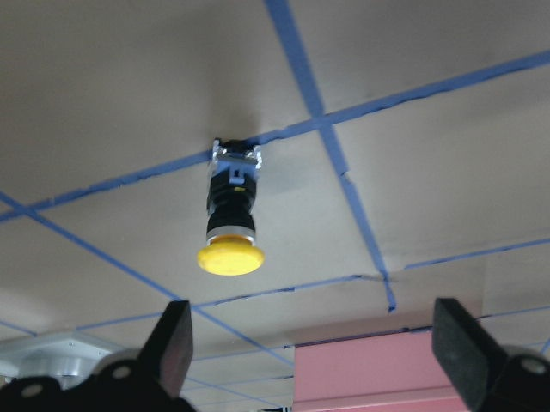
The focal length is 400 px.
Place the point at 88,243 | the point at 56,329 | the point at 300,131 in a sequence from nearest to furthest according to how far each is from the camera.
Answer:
the point at 300,131
the point at 88,243
the point at 56,329

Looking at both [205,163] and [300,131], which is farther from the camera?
[205,163]

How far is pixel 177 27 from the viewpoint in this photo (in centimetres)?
18.9

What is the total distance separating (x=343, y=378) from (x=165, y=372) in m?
0.568

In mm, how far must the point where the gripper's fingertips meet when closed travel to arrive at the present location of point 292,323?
435

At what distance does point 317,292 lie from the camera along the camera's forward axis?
1.568 feet

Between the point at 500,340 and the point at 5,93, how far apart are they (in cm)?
77.7

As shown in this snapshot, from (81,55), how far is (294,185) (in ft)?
0.521

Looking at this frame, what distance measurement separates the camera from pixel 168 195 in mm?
302

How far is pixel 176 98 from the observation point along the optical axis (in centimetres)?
22.5

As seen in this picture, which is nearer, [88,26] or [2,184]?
[88,26]

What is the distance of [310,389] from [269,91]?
539mm

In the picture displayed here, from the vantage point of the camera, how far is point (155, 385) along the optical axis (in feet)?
0.300

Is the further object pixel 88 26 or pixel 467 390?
pixel 88 26

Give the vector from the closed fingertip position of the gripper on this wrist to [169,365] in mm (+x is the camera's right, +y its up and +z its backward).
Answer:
(-44, -8, 42)

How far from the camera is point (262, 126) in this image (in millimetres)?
245

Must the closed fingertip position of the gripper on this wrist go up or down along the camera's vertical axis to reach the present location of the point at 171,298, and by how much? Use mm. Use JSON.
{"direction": "down", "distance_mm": 72}

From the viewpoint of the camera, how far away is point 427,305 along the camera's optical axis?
0.535m

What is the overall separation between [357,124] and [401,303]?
0.345 m

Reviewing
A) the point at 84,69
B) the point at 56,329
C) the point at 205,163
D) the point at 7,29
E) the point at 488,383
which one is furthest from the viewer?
the point at 56,329

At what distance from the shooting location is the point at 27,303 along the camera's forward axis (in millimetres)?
472

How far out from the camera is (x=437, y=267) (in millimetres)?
432

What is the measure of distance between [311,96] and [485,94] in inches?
3.91

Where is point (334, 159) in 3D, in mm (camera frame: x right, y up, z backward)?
(36, 31, -273)

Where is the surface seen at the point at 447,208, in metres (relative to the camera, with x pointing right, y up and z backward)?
(0.136, -0.003, -0.331)

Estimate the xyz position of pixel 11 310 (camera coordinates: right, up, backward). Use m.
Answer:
(-0.330, -0.129, -0.488)

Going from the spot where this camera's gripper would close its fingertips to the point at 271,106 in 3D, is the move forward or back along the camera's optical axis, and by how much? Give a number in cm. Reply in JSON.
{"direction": "forward", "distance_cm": 7.3}
